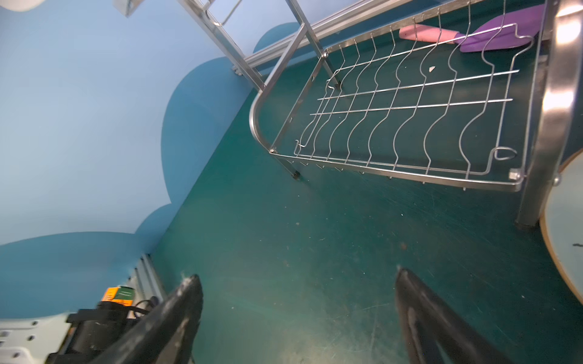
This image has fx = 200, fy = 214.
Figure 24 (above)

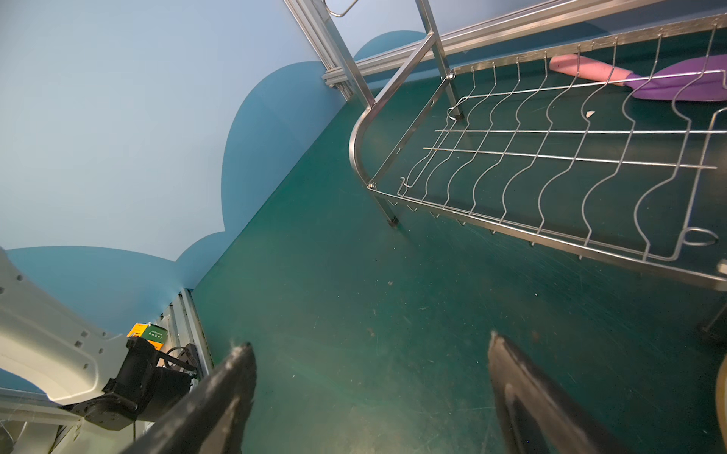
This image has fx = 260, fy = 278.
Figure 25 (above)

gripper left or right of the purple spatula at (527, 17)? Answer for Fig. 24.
Left

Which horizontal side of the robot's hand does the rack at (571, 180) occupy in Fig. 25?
Right

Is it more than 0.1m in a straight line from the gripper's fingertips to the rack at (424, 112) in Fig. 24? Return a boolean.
True

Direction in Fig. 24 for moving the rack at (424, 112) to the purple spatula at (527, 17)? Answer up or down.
Up

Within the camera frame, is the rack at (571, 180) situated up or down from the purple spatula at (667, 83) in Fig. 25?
Down

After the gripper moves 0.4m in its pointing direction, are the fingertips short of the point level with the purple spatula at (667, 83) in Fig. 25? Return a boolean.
False

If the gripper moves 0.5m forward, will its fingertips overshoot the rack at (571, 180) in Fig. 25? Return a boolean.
True

